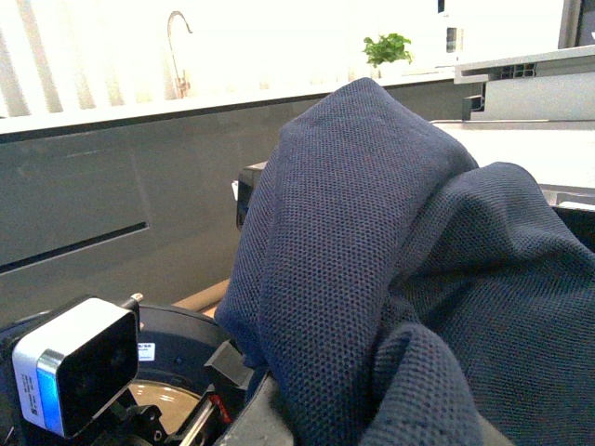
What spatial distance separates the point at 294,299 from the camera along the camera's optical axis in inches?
2.75

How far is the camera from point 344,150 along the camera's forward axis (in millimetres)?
90

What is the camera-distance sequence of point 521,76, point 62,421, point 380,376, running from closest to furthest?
point 380,376 < point 62,421 < point 521,76

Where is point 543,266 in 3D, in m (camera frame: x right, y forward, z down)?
(0.070, 0.104, 0.011)

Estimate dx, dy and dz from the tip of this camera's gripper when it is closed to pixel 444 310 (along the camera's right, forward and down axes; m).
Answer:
(0.032, 0.000, 0.000)

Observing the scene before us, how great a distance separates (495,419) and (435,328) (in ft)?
0.087

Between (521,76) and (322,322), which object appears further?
(521,76)

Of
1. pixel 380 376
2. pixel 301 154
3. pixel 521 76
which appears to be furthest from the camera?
pixel 521 76

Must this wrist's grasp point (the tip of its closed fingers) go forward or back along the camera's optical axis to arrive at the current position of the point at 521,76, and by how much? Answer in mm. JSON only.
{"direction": "forward", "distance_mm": 614}

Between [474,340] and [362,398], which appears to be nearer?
[362,398]

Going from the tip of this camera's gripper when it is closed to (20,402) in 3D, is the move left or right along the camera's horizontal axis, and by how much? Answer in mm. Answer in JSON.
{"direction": "left", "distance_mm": 125}

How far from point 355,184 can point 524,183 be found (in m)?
0.065

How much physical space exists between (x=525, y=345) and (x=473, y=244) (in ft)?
0.098

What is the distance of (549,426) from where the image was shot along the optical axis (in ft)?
0.307

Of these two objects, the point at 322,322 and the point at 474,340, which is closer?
the point at 322,322

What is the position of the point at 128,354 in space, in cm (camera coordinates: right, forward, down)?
(-8.5, 18.5, 6.4)

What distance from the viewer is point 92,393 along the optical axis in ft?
0.540

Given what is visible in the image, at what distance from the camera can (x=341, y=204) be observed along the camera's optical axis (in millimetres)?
79

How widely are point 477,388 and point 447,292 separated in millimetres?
25

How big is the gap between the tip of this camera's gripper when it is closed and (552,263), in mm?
66

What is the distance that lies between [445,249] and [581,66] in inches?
29.67

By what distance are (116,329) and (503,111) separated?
0.828m

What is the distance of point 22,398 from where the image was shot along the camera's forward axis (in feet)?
0.509

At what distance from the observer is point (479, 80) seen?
75.2cm

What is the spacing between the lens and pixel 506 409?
0.306 feet

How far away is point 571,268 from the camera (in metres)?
0.105

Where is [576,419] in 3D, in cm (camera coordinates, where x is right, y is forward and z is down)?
(7.2, 9.5, 5.0)
